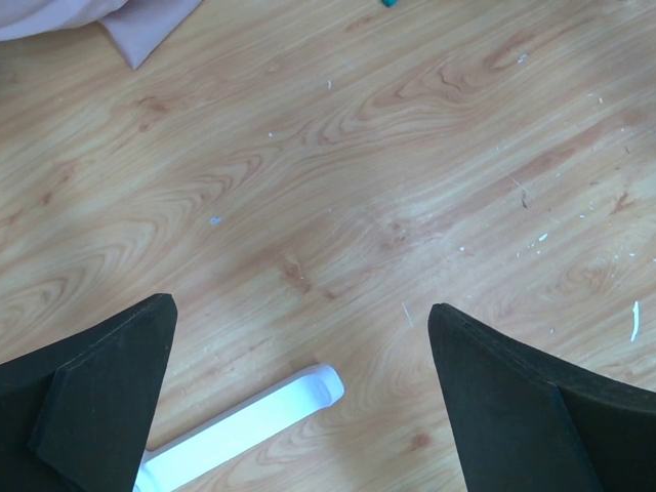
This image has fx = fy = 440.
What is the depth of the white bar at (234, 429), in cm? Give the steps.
Physical span ~ 3.3 cm
Edges: (225, 412), (245, 450)
Span in the image = sqrt((245 - 225)**2 + (450 - 412)**2) = 43 px
Depth = focal length * physical span / span in the image = 440 * 3.3 / 43 = 33.8 cm
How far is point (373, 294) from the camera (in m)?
0.362
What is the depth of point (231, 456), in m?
0.336
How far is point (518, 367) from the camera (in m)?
0.087
